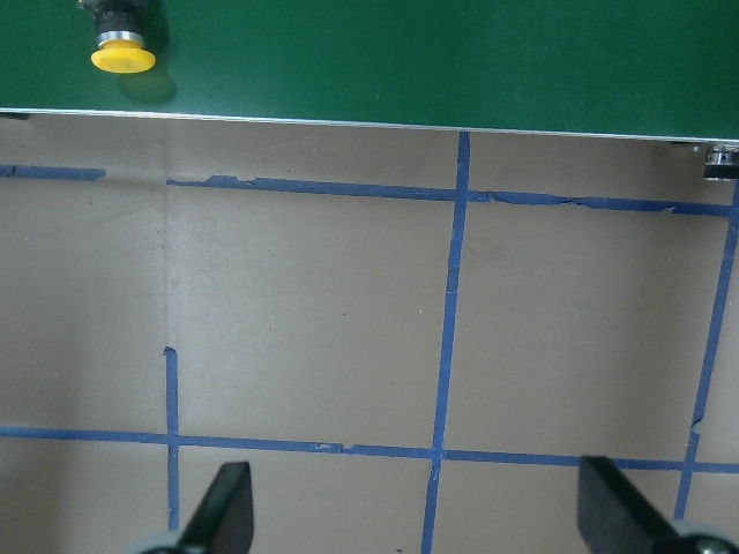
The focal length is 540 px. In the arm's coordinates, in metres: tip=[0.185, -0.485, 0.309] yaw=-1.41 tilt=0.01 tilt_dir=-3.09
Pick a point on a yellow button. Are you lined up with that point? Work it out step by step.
Yellow button: at (121, 57)
Going straight down, the gripper lands at: (387, 299)
Offset right in the picture ≈ -0.169 m
Offset up in the picture ≈ 0.180 m
Picture right, in the arm's axes = (cos(yaw), sin(yaw)) = (cos(-1.41), sin(-1.41)) = (0.160, -0.987)
Picture up, in the arm's axes = (-sin(yaw), cos(yaw)) = (0.987, 0.160)
Move = offset right · picture right + offset up · picture up = -0.169 · (0.160, -0.987) + 0.180 · (0.987, 0.160) = (0.151, 0.196) m
New position = tip + move = (0.185, -0.485) + (0.151, 0.196) = (0.336, -0.289) m
Distance to move = √(0.151² + 0.196²) = 0.247 m
Lined up (within 0.02 m)? 0.247 ≥ 0.02, so no
